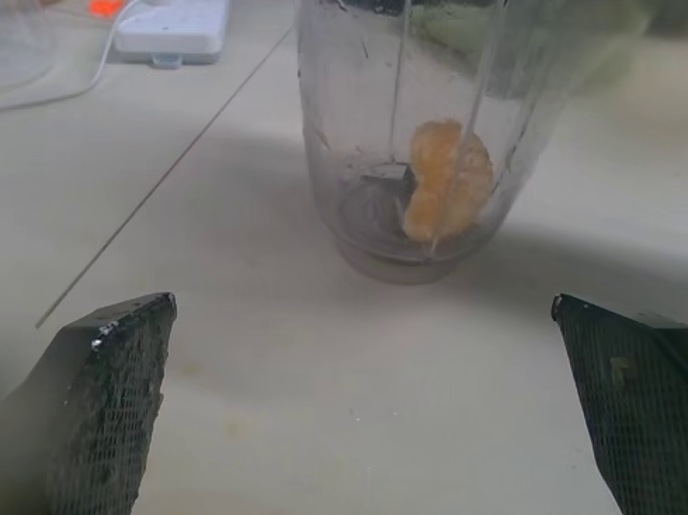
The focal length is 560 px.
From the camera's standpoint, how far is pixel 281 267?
291 millimetres

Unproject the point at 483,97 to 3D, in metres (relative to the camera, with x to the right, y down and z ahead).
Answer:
(0.050, -0.058, 0.204)

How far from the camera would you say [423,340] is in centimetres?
26.1

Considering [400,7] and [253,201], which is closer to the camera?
[400,7]

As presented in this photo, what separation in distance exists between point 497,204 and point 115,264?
0.639 feet

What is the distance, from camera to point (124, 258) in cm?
28.6

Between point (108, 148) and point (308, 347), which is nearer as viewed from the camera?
point (308, 347)

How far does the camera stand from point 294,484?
7.97 inches

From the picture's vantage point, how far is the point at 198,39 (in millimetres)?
450

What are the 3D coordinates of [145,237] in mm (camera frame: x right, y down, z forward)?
(-110, -11, 300)

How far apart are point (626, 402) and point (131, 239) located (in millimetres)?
270

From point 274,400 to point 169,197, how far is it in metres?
0.157

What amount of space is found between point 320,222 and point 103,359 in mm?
254

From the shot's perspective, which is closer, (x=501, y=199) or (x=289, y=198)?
(x=501, y=199)

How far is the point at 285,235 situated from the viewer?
311 mm

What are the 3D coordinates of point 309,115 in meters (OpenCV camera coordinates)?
(-0.016, -0.061, 0.240)

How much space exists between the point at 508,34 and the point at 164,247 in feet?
0.652

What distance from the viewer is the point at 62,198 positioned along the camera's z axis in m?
0.318

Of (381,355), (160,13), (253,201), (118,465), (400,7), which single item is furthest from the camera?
(160,13)

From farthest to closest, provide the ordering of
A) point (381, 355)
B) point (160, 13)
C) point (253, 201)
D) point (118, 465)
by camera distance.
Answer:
point (160, 13) > point (253, 201) > point (381, 355) > point (118, 465)

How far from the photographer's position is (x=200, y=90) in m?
0.428

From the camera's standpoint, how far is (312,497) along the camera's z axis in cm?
19.9

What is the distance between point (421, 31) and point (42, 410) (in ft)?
0.543
